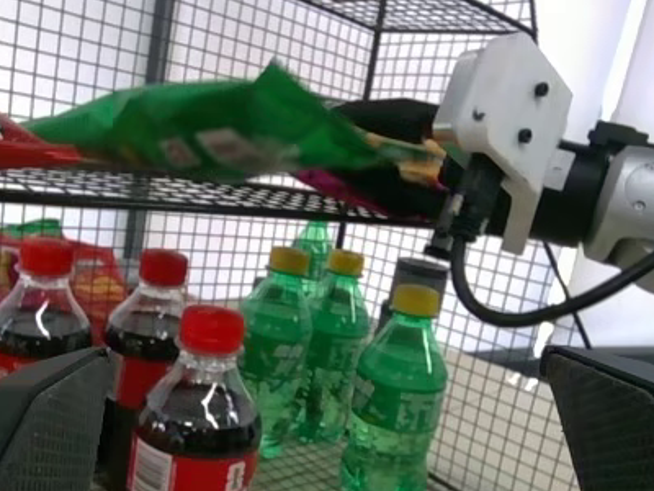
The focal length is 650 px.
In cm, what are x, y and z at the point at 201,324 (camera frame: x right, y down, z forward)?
(-5.6, 3.5, 28.2)

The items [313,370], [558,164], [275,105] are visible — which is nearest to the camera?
[275,105]

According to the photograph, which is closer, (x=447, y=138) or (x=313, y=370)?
(x=447, y=138)

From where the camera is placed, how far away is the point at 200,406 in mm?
278

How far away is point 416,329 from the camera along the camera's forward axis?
1.355 ft

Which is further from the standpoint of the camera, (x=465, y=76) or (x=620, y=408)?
(x=465, y=76)

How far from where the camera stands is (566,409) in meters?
0.099

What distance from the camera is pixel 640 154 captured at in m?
0.300

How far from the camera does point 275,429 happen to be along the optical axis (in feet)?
1.510

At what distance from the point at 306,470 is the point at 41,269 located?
9.76 inches

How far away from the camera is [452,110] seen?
0.252m

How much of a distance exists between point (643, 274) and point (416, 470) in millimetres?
211

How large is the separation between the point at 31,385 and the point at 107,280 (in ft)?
1.666

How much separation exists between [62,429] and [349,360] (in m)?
0.427

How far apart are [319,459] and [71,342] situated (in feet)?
0.759

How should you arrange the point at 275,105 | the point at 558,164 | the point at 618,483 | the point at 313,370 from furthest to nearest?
the point at 313,370
the point at 558,164
the point at 275,105
the point at 618,483

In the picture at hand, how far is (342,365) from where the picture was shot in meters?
0.495

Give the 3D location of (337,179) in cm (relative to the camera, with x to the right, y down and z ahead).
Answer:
(0.4, -3.0, 30.6)

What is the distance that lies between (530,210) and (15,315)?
10.25 inches

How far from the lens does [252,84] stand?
0.221 meters

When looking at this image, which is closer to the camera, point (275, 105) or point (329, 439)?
point (275, 105)

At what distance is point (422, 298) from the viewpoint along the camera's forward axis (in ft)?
1.366

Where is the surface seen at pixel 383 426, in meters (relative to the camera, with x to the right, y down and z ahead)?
(0.035, 0.115, 0.404)
